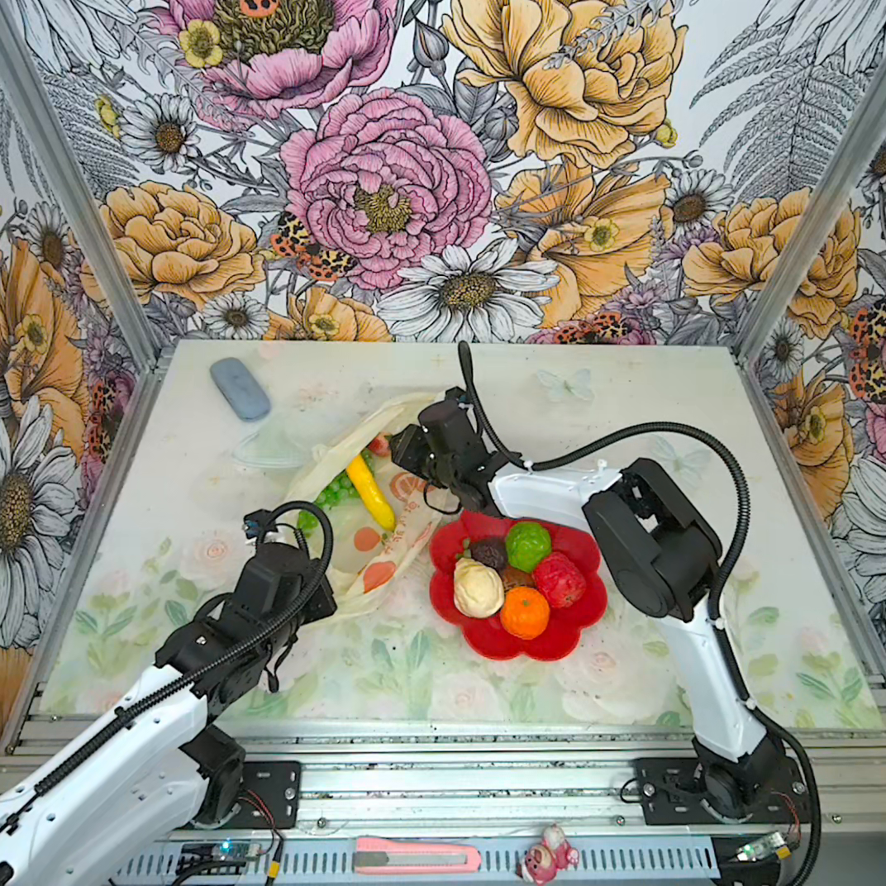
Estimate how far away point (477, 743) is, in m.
0.818
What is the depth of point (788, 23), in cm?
83.8
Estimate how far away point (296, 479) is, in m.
0.888
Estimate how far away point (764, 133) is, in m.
0.952
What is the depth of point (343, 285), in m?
1.161
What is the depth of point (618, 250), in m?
1.108
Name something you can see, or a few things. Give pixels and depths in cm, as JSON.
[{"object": "pink utility knife", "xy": [374, 855], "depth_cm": 70.7}, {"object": "aluminium frame rail", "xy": [487, 775], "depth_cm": 78.8}, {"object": "blue-grey eraser block", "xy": [238, 388], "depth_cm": 113.6}, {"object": "small pink figurine", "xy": [540, 864], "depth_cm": 68.9}]
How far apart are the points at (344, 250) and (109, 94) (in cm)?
40.9
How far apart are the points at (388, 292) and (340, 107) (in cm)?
34.5
